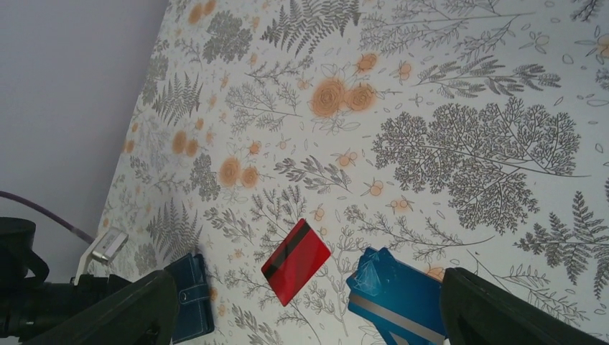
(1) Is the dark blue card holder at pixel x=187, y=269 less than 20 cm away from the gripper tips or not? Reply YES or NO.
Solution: NO.
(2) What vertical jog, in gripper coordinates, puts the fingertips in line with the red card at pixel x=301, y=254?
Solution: Down: 5.9 in.
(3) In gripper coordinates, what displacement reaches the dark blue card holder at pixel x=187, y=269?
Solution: Left: 6.7 in, down: 8.8 in, forward: 9.7 in.
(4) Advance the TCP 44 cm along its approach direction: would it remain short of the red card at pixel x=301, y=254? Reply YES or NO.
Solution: NO.
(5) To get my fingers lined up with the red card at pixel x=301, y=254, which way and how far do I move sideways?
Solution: Left: 0.5 in.
